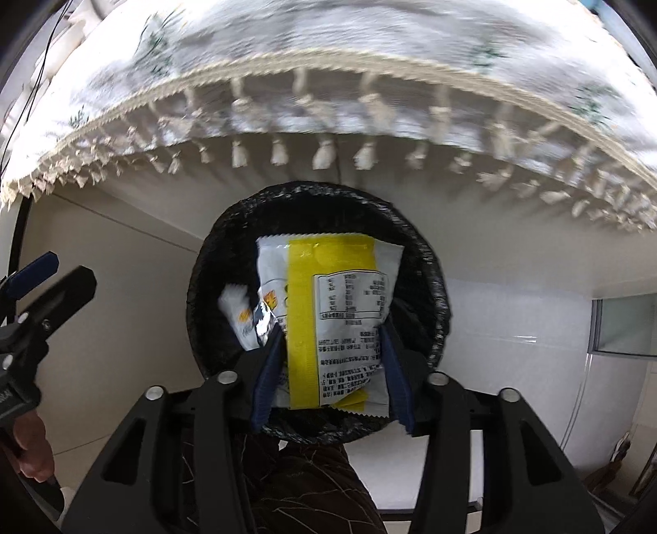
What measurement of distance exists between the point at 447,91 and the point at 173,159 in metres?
0.201

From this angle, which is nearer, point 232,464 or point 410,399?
point 232,464

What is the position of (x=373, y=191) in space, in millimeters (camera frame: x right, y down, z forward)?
(42, -81, 258)

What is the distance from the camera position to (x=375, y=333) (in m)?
0.116

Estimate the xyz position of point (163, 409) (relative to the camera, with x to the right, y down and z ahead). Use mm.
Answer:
(-50, 41, 53)

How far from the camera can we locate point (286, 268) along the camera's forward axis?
0.405 feet

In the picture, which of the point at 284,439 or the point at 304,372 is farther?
the point at 284,439

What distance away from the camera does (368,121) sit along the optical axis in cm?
11.3

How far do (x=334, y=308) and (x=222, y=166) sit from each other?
21.3cm

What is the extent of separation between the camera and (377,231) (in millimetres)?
282

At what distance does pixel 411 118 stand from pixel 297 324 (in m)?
0.113

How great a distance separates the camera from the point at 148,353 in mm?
486

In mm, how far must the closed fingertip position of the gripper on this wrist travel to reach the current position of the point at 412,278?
168

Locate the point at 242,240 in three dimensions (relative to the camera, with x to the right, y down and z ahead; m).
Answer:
(-0.107, -0.032, 0.279)

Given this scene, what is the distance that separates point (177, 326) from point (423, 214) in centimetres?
68.1

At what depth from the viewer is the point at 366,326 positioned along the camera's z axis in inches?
4.57

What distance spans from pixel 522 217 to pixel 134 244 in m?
0.675

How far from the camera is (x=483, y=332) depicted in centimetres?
80.7

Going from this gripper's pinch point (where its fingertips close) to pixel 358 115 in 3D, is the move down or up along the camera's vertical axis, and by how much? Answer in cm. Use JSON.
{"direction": "up", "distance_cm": 11.4}

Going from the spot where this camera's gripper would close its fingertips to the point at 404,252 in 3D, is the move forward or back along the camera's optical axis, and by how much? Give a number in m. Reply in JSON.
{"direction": "forward", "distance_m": 0.138}

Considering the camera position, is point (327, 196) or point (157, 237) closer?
point (327, 196)

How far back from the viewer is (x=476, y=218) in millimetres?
271

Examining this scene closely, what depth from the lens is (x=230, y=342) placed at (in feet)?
0.990

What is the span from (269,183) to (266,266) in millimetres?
177

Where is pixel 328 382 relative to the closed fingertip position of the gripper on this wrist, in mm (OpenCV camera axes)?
(-4, 15, -23)

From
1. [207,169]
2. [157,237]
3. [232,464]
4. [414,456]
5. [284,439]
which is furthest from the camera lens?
[414,456]

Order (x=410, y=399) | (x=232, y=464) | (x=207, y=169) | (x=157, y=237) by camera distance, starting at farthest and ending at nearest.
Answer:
1. (x=157, y=237)
2. (x=207, y=169)
3. (x=410, y=399)
4. (x=232, y=464)
